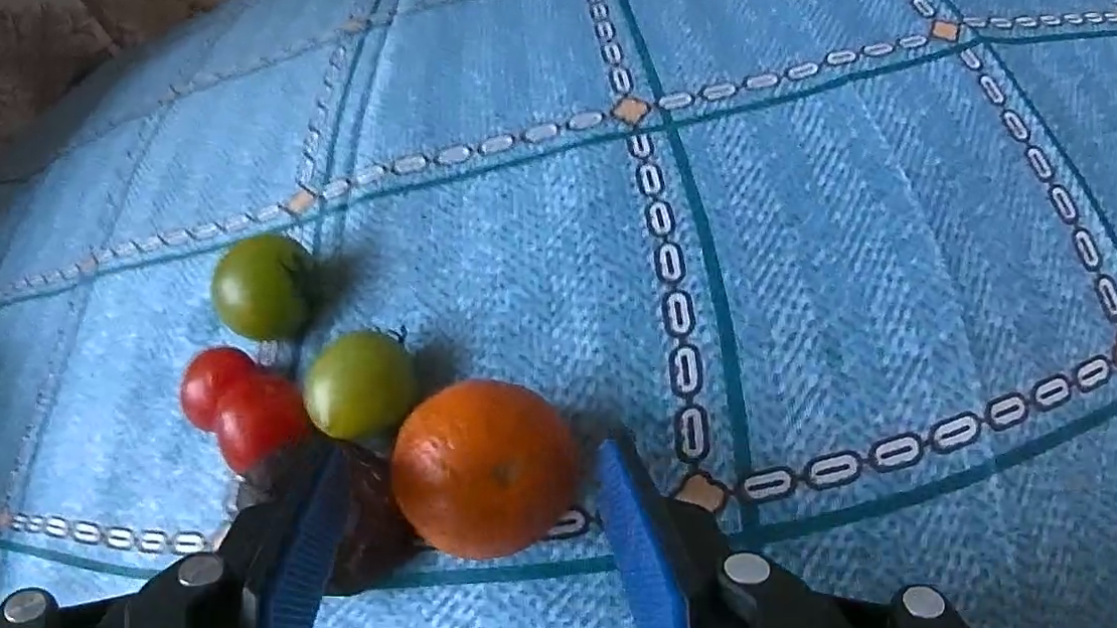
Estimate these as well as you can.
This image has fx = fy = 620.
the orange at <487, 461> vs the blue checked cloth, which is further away The blue checked cloth.
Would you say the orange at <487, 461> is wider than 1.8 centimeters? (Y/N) Y.
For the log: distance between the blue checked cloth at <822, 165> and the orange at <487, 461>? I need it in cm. 12.9 centimeters.
